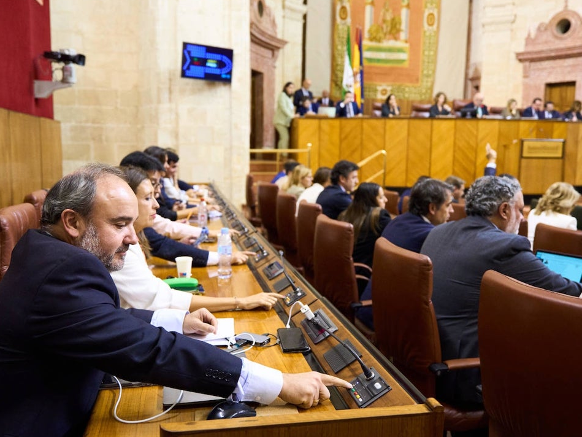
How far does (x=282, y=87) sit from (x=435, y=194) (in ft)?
31.1

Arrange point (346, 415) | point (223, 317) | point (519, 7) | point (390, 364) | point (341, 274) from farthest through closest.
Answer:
point (519, 7) → point (341, 274) → point (223, 317) → point (390, 364) → point (346, 415)

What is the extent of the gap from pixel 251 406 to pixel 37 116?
189 inches

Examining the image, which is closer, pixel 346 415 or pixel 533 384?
pixel 346 415

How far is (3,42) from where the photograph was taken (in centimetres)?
423

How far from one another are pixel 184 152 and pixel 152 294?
6.09 metres

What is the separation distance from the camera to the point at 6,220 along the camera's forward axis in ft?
6.60

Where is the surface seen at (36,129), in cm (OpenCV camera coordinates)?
(-246, -86, 492)

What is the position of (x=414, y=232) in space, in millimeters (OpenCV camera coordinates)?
(686, 76, 2859)

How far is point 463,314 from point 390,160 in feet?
24.3

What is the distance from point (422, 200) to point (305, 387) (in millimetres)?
1971

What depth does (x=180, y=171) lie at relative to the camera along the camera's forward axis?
25.3ft

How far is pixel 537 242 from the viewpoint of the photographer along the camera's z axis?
3.14 m

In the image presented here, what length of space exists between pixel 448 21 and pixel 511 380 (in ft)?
44.6

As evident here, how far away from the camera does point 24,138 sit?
4550 millimetres

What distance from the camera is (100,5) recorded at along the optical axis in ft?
24.3

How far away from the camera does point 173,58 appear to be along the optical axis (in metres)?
7.40

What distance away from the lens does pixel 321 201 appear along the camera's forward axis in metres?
4.30

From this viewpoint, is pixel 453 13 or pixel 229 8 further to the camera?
pixel 453 13

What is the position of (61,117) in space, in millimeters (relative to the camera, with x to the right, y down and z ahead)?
(-3426, -1508, 7609)

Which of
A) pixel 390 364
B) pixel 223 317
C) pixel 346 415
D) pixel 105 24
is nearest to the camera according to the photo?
pixel 346 415

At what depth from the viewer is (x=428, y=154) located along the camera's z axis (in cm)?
930

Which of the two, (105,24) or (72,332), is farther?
(105,24)
